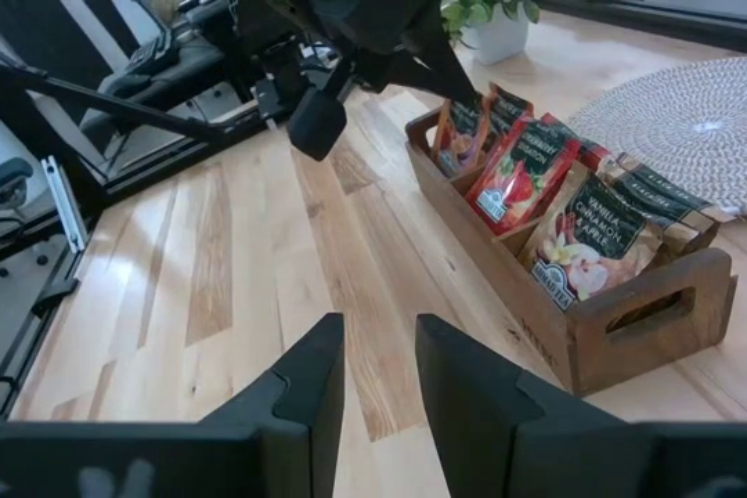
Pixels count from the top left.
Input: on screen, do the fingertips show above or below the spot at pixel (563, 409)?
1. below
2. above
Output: 2
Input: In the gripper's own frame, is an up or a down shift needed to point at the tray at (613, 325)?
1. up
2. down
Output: 2
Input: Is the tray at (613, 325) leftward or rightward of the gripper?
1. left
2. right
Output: 2
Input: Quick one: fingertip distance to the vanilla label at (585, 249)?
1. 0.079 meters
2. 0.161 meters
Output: 2
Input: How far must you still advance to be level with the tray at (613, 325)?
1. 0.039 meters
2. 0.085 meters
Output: 2
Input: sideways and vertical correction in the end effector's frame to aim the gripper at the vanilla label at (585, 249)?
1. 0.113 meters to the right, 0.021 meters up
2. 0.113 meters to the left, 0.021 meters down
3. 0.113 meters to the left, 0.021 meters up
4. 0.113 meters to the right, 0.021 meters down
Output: 4
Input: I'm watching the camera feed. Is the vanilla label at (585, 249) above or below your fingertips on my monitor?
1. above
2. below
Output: 1
